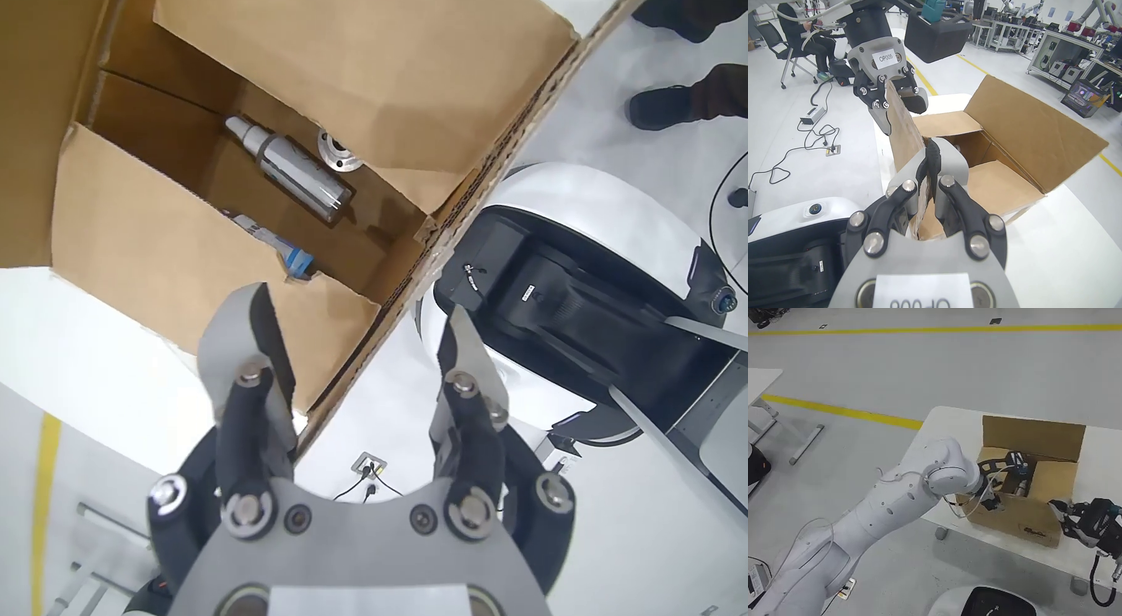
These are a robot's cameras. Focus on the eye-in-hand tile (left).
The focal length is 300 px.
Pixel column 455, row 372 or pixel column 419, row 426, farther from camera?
pixel column 419, row 426
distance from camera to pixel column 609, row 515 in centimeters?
130.9
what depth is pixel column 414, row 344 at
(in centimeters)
104.0
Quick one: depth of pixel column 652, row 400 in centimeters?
61.5
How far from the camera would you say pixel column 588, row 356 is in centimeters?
70.0
